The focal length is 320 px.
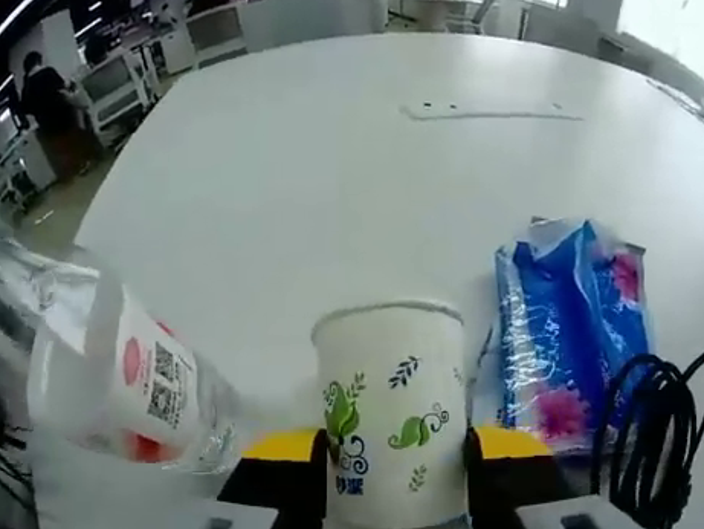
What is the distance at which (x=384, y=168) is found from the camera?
0.957 ft

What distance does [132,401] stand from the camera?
0.071m

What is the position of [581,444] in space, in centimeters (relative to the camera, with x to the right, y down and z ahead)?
(10.8, 8.6, 10.8)

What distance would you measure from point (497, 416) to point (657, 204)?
345 millimetres

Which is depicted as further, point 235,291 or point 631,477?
point 235,291

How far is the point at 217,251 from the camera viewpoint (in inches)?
9.68

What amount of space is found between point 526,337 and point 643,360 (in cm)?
7.0

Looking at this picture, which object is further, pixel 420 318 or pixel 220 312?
pixel 220 312

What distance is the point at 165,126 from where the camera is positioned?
18.12 inches

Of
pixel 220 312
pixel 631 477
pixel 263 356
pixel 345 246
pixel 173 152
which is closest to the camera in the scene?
pixel 631 477

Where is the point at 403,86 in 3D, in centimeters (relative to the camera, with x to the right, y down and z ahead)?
(7.0, -27.5, 43.7)

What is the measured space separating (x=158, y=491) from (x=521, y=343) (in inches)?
9.20

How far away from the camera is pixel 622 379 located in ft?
0.337

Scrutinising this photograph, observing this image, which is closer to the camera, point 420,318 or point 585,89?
point 420,318

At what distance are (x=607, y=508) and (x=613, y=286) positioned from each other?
17.6 cm

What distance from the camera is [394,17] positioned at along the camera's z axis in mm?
3809

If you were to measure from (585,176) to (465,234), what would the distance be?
19.1cm

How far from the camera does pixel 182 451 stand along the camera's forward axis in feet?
0.305

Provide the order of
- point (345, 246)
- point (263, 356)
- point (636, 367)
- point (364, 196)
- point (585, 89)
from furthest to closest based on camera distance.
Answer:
point (585, 89)
point (364, 196)
point (345, 246)
point (263, 356)
point (636, 367)

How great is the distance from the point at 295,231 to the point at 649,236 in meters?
0.338

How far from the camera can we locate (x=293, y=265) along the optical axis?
0.228 m

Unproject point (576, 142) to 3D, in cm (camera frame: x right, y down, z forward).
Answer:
(28.4, -16.8, 32.5)

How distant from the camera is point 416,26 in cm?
345.6
